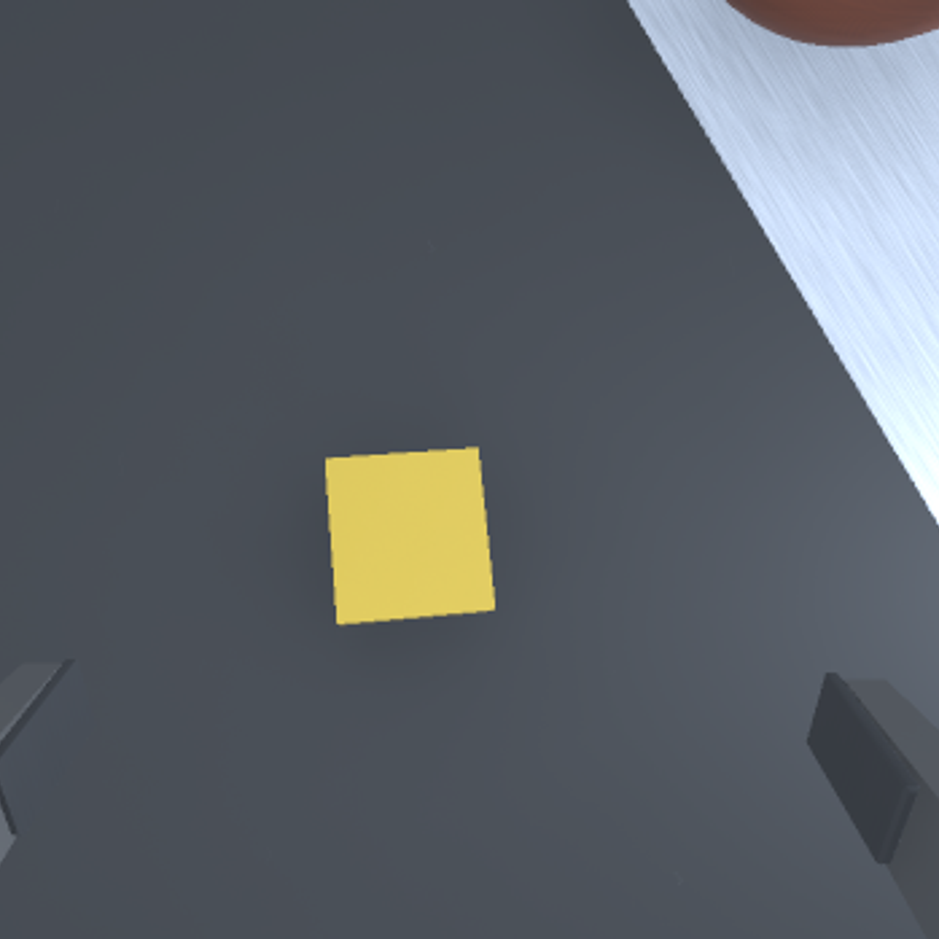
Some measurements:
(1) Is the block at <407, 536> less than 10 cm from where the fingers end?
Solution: yes
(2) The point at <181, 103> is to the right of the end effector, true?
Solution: no
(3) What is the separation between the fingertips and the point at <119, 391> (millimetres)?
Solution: Looks like 104 mm.
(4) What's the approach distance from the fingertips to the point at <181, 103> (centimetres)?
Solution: About 11.1 cm along the axis.
